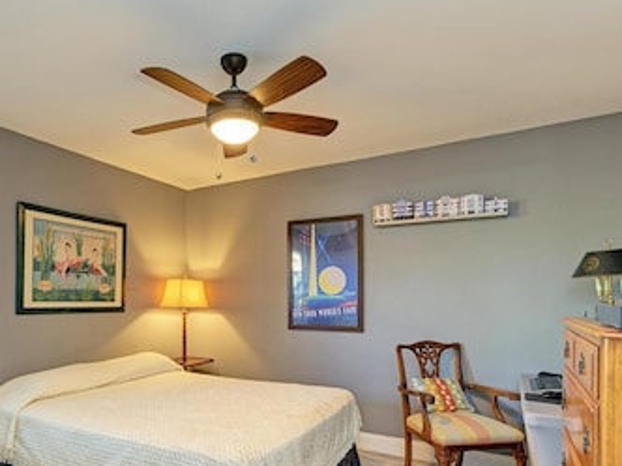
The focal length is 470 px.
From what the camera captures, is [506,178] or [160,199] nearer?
[506,178]

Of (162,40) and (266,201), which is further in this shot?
(266,201)

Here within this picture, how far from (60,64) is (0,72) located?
363 millimetres

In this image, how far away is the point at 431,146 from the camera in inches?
159

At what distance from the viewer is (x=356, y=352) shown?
161 inches

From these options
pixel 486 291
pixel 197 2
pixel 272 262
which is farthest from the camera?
pixel 272 262

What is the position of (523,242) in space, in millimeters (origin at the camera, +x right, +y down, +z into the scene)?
(1496, 103, 3728)

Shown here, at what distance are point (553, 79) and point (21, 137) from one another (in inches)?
136

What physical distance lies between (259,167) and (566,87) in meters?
2.31

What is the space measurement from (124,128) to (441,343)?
288 centimetres

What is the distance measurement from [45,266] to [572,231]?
3.82 meters

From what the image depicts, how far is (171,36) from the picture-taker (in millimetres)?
2222

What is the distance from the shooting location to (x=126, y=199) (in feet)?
13.7

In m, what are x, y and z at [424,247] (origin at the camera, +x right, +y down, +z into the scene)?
(0.87, 0.15, 4.00)

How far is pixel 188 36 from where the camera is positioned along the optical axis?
2.23m

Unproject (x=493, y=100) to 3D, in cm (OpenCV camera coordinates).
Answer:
(107, -78, 322)

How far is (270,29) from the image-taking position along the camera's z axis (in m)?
2.23

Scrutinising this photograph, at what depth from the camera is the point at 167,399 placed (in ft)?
9.18

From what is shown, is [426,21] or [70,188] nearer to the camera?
[426,21]

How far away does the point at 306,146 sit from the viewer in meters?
3.87

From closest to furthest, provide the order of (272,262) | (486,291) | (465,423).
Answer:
1. (465,423)
2. (486,291)
3. (272,262)

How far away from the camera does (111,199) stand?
400cm

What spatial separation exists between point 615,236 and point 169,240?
144 inches
